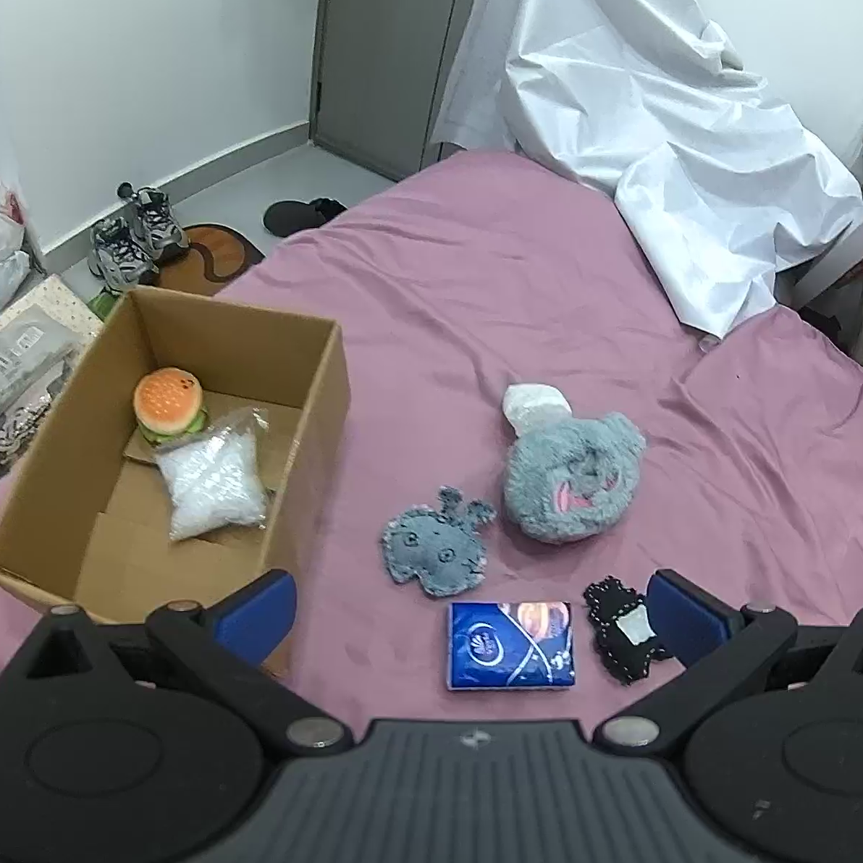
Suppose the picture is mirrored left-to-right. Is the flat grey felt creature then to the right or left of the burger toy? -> Left.
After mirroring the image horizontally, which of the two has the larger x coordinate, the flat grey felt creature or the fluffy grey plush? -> The flat grey felt creature.
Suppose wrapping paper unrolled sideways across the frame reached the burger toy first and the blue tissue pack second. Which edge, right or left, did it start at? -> Left.
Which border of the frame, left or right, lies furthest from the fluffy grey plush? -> Left.
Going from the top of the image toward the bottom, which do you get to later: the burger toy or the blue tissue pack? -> The blue tissue pack.
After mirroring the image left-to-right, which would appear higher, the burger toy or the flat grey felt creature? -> The burger toy.
